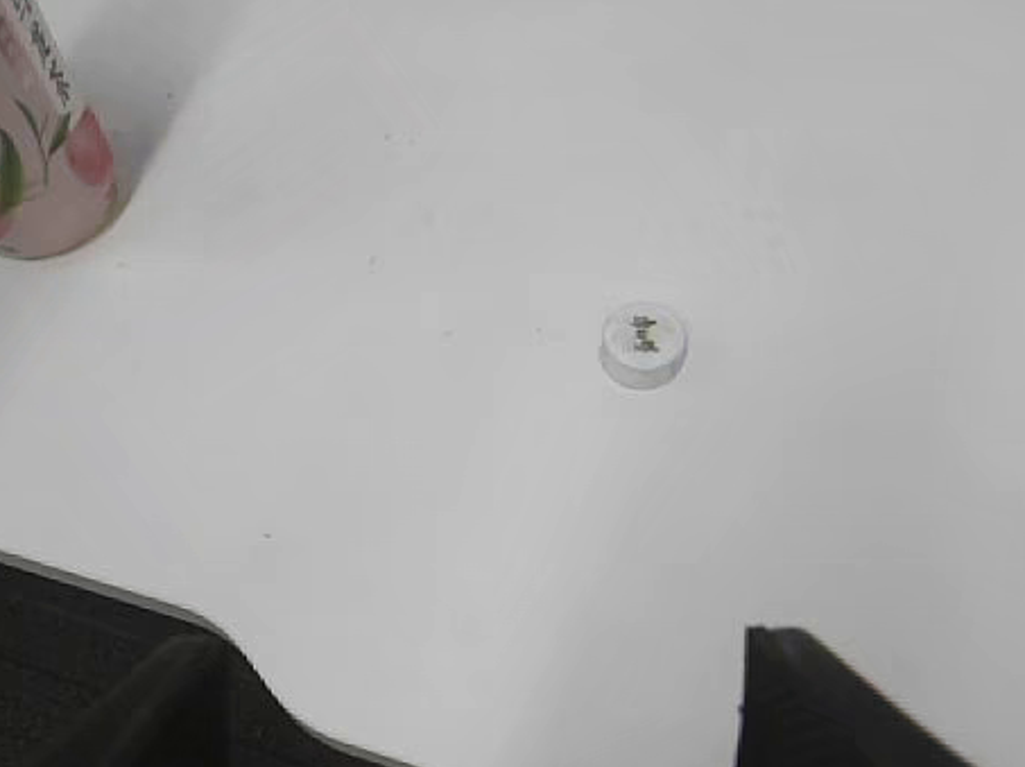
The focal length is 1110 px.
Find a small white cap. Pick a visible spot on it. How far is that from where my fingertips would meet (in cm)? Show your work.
Where the fingertips would meet: at (488, 718), depth ≈ 12.1 cm
Small white cap: at (645, 340), depth ≈ 38.3 cm
Ahead = object depth - fingertip depth = 38.3 - 12.1 = 26.2 cm
Right of the fingertips ≈ 5.2 cm
Down from the fingertips ≈ -7.6 cm
Straight-line distance = √(ahead² + right² + down²) = √(26.2² + 5.2² + (-7.6)²) = 27.8 cm
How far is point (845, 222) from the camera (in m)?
0.415
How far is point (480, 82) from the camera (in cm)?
45.3
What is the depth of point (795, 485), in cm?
36.9
